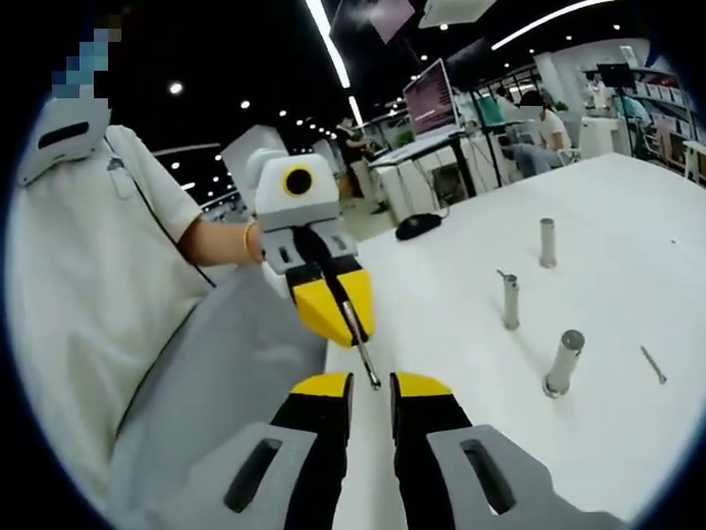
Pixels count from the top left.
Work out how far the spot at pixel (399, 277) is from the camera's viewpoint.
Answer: 38.7 cm
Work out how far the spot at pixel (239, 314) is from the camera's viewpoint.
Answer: 26.9 cm
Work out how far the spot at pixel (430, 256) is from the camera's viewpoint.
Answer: 40.2 cm
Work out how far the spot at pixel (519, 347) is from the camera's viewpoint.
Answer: 18.4 cm
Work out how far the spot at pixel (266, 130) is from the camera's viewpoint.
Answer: 383.8 cm
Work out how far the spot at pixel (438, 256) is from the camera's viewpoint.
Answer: 39.0 cm
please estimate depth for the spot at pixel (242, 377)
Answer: 21.3 cm
